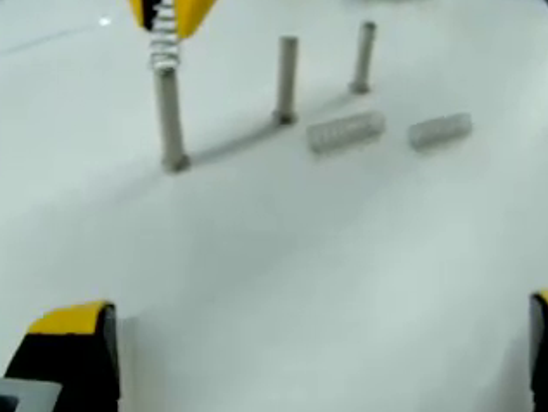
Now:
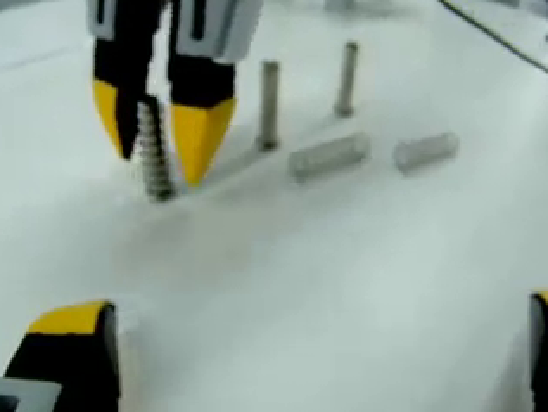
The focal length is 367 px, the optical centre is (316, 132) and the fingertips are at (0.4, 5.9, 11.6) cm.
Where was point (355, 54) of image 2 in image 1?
[372, 33]
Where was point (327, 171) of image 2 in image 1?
[342, 146]
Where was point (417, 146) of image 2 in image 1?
[431, 125]
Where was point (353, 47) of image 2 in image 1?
[371, 26]
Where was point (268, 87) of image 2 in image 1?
[287, 61]
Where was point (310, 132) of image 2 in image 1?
[326, 107]
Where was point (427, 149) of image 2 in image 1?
[441, 129]
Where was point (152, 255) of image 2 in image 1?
[162, 239]
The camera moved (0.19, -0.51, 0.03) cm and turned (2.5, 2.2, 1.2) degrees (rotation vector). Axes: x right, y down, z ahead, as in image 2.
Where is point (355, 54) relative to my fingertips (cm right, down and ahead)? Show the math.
Same point in image 1: (372, 33)
Lens distortion: small
With the camera's turn undone = (372, 33) rotated by (-2.5, -2.2, -1.2) degrees = (355, 49)
Disparity in y = 49 - 54 = -5 px, too small to triangulate
Estimated depth ≈ 27.7 cm
Right of the camera = (x - centre x) * depth / focal length = (355 - 316) * 27.7 / 367 = 2.9 cm
Down from the camera = (y - centre y) * depth / focal length = (54 - 132) * 27.7 / 367 = -5.9 cm
Offset = (right, down, depth) - fingertips = (2.9, -5.9, 27.7) - (0.4, 5.9, 11.6) = (2.5, -11.8, 16.1) cm
If I closed now, would that point be between the fingertips? no
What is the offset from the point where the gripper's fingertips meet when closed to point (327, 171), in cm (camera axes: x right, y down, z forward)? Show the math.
Same point in image 1: (342, 146)
Lens distortion: small
With the camera's turn undone = (342, 146) rotated by (-2.5, -2.2, -1.2) degrees = (328, 162)
Disparity in y = 162 - 171 = -9 px, too small to triangulate
Estimated depth ≈ 22.8 cm
Right of the camera = (x - centre x) * depth / focal length = (327 - 316) * 22.8 / 367 = 0.7 cm
Down from the camera = (y - centre y) * depth / focal length = (171 - 132) * 22.8 / 367 = 2.4 cm
Offset = (right, down, depth) - fingertips = (0.7, 2.4, 22.8) - (0.4, 5.9, 11.6) = (0.3, -3.5, 11.2) cm
If I closed now, would that point be between the fingertips? no
